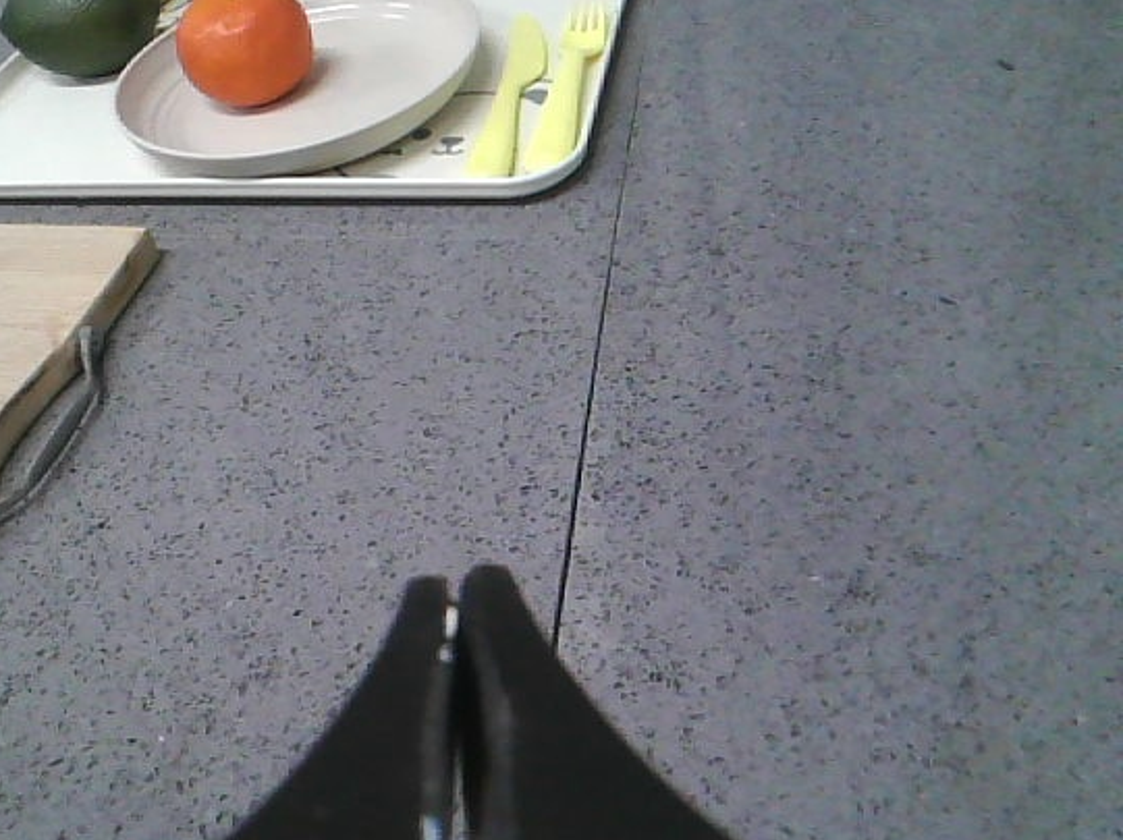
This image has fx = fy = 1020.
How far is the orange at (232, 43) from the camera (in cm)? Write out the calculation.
Real size: about 6.9 cm
Endpoints: (177, 43), (312, 43)
Size in the image = 312 - 177 = 135 px
Distance = focal length * real size / size in the image = 1020 * 6.9 / 135 = 52.1 cm
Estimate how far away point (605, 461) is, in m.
0.347
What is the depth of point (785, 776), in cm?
26.2
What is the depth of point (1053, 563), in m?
0.294
